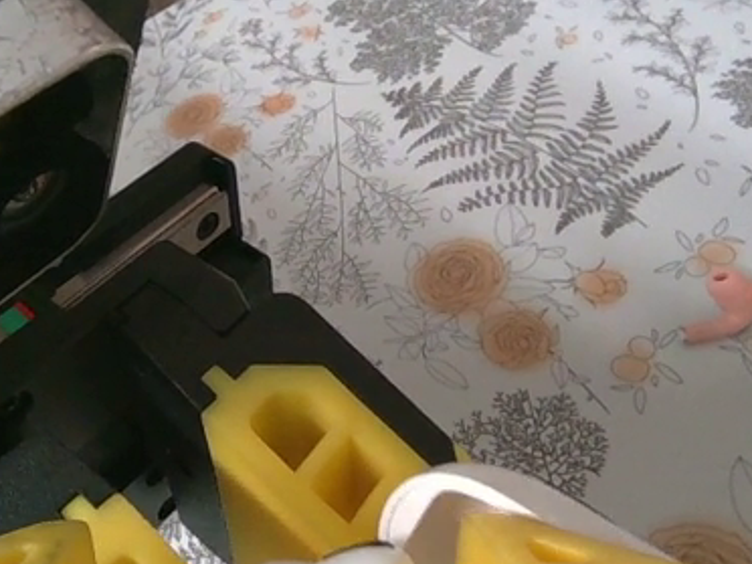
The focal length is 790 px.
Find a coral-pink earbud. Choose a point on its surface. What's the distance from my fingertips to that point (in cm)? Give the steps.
Where the fingertips would meet: at (276, 554), depth ≈ 9.3 cm
Coral-pink earbud: at (738, 294), depth ≈ 27.6 cm
Ahead = object depth − fingertip depth = 27.6 − 9.3 = 18.3 cm
Right of the fingertips ≈ 16.5 cm
Down from the fingertips ≈ -2.1 cm
Straight-line distance = √(ahead² + right² + down²) = √(18.3² + 16.5² + (-2.1)²) = 24.7 cm
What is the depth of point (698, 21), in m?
0.39
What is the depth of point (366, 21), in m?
0.49
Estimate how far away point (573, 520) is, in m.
0.09
